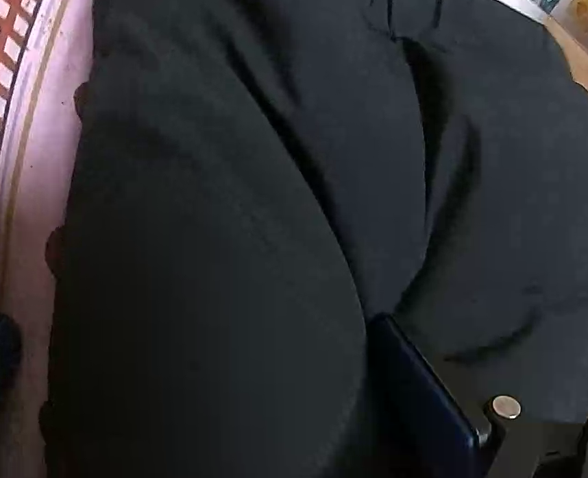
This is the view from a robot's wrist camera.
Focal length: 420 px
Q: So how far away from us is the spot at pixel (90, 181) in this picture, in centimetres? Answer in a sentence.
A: The scene depth at the spot at pixel (90, 181) is 9.8 centimetres.
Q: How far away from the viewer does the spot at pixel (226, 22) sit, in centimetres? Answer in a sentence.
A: The distance from the camera to the spot at pixel (226, 22) is 11.4 centimetres.
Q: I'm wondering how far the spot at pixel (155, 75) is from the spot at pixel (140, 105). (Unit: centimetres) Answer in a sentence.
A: The spot at pixel (140, 105) and the spot at pixel (155, 75) are 1.0 centimetres apart.
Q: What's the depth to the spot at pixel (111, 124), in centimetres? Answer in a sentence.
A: Judging by eye, the spot at pixel (111, 124) is 9.8 centimetres from the camera.
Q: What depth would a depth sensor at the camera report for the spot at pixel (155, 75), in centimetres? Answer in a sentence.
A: Measured from the camera, the spot at pixel (155, 75) is 10.1 centimetres away.
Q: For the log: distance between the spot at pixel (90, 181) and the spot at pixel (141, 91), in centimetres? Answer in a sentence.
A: The actual distance between the spot at pixel (90, 181) and the spot at pixel (141, 91) is close to 2.7 centimetres.
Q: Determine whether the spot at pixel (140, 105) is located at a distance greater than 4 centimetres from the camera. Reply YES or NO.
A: YES
